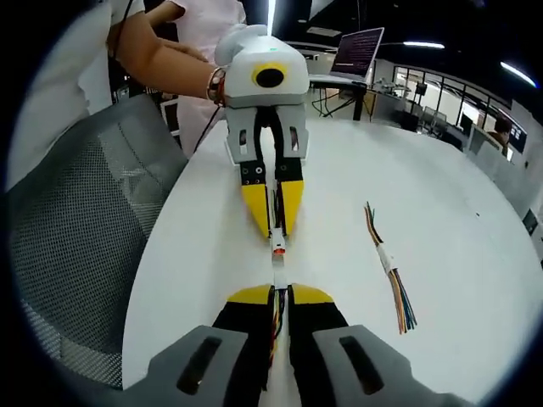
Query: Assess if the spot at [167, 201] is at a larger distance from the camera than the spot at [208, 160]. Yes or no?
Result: no
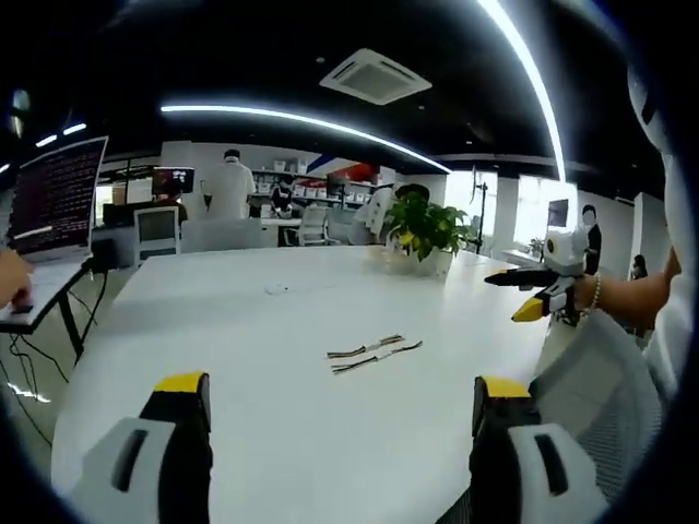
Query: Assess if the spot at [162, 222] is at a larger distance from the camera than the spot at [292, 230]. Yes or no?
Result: no
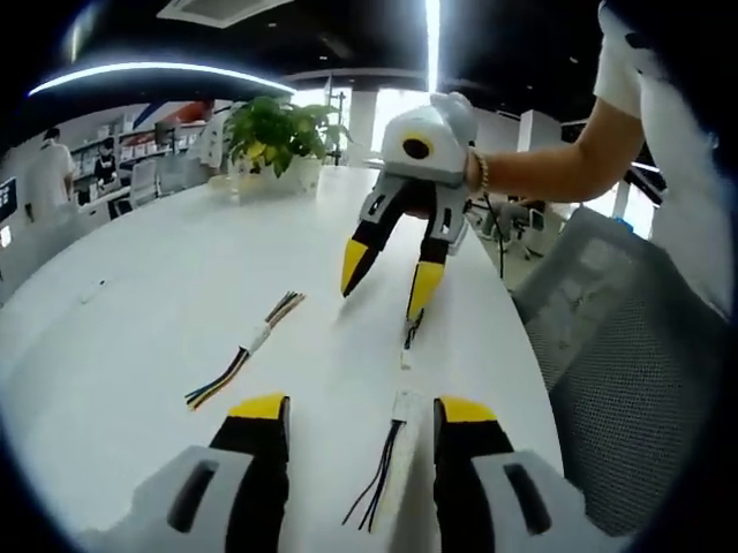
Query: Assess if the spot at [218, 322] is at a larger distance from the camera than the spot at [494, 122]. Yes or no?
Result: no
